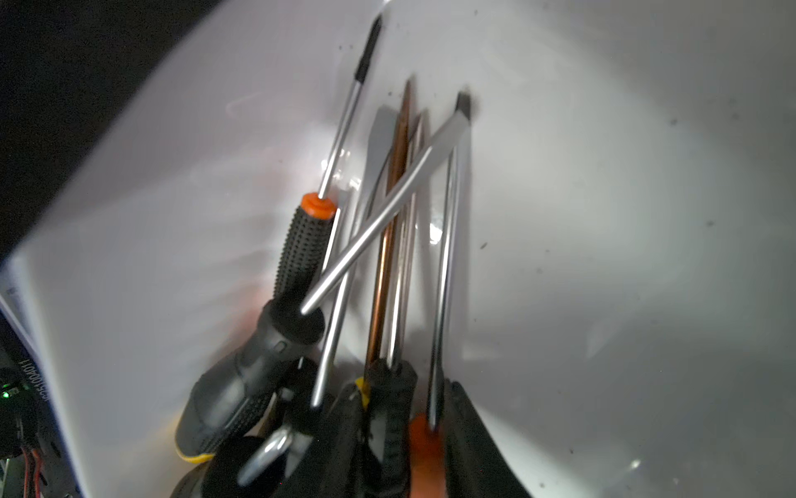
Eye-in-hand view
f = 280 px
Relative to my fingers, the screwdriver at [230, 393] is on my left.
